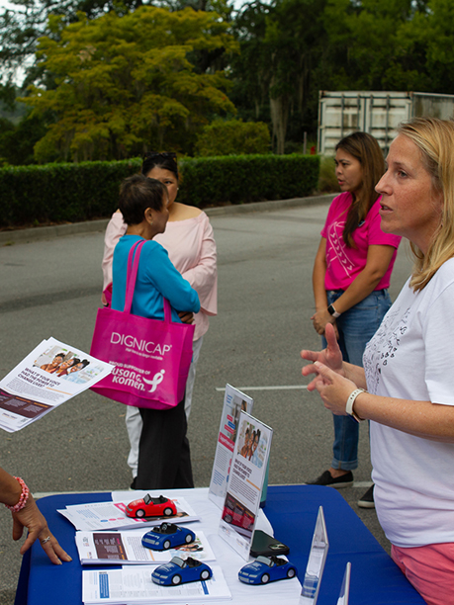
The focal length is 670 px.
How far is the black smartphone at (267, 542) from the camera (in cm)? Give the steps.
Edges: (250, 549), (289, 549)
Real size across the line of sight ≈ 12.4 cm
Size in pixels = 289 - 250 = 39 px
Depth = focal length × real size / size in pixels = 670 × 12.4 / 39 = 213.0 cm
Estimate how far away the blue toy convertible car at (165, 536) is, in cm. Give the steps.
Edges: (142, 545), (192, 531)
Real size across the line of sight ≈ 16.5 cm
Size in pixels = √((192 - 142)² + (545 - 531)²) = 52 px
Depth = focal length × real size / size in pixels = 670 × 16.5 / 52 = 212.6 cm
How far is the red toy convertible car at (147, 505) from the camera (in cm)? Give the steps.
Edges: (125, 510), (175, 507)
Real size across the line of sight ≈ 17.6 cm
Size in pixels = √((175 - 125)² + (510 - 507)²) = 50 px
Depth = focal length × real size / size in pixels = 670 × 17.6 / 50 = 235.8 cm
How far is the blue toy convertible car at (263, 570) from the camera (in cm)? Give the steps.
Edges: (238, 573), (295, 568)
Real size across the line of sight ≈ 16.9 cm
Size in pixels = √((295 - 238)² + (573 - 568)²) = 57 px
Depth = focal length × real size / size in pixels = 670 × 16.9 / 57 = 198.6 cm
